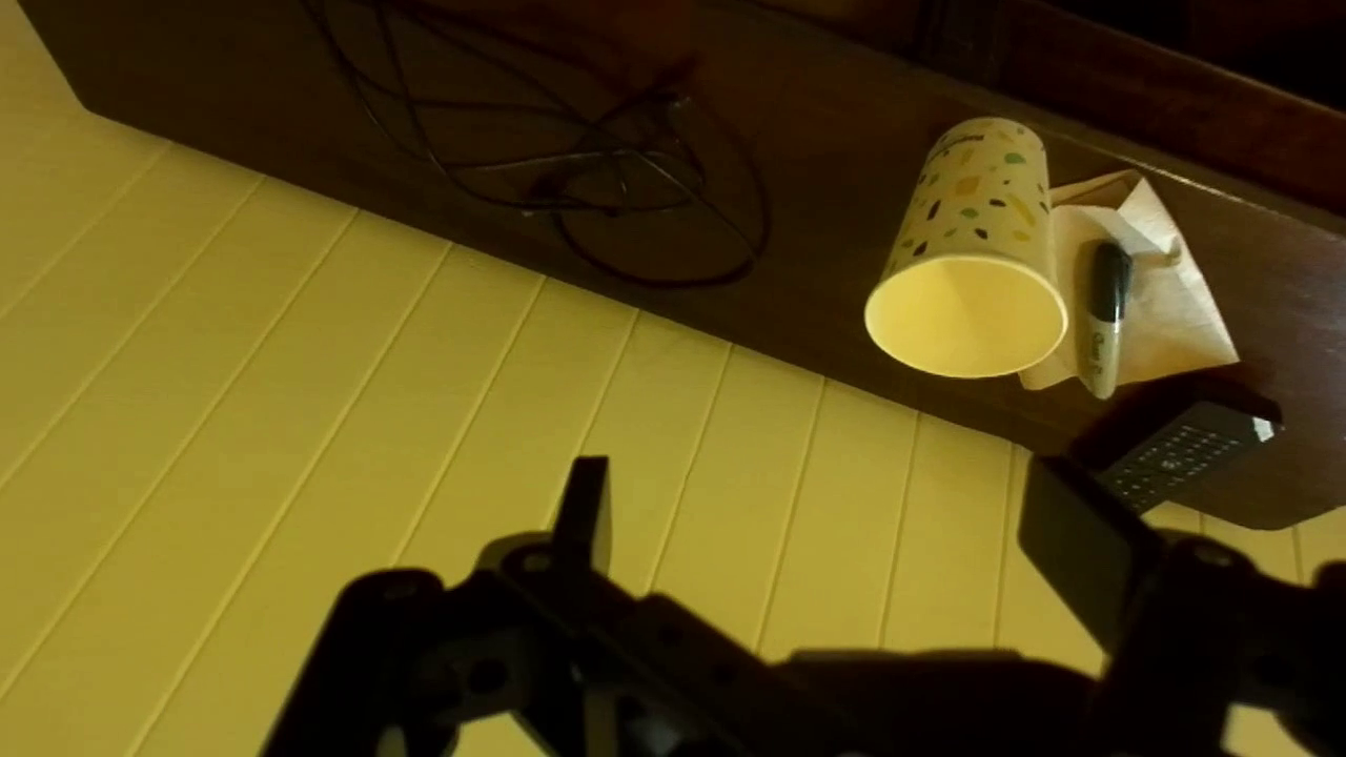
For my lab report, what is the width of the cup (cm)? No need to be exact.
7
